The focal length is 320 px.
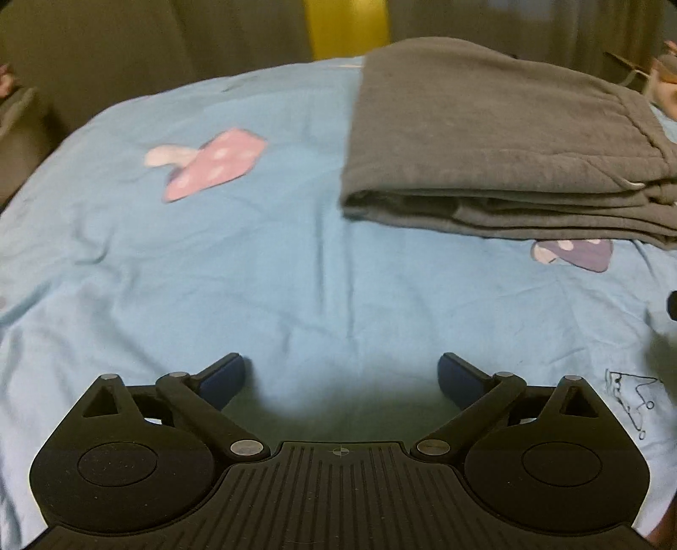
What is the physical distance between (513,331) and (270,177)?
0.222m

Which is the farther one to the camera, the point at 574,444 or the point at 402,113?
the point at 402,113

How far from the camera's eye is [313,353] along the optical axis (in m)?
0.173

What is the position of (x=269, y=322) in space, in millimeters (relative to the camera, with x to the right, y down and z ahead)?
(-43, 23, 185)

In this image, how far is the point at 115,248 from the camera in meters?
0.241

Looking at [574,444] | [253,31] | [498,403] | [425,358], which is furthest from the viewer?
[253,31]

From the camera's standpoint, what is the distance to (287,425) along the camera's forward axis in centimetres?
15.1

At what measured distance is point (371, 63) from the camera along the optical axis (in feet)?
0.853

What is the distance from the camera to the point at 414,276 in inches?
7.63

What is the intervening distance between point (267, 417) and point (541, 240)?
8.75 inches

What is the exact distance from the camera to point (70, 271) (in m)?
0.232

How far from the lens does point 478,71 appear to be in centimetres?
24.7

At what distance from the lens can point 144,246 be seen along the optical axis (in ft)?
0.776

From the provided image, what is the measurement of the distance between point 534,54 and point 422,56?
1232 millimetres

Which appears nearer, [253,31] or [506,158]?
[506,158]

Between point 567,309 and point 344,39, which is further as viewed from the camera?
point 344,39

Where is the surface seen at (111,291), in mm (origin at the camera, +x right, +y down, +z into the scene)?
(-190, 5, 212)

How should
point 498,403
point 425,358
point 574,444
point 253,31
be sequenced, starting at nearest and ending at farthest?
1. point 574,444
2. point 498,403
3. point 425,358
4. point 253,31

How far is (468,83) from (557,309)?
0.215 m

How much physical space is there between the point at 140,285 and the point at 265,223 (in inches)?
4.40

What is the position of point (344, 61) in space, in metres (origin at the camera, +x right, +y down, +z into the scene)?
(0.003, -0.362, 0.425)

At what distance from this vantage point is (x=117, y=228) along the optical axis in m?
0.257

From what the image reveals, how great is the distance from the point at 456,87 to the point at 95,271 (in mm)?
370
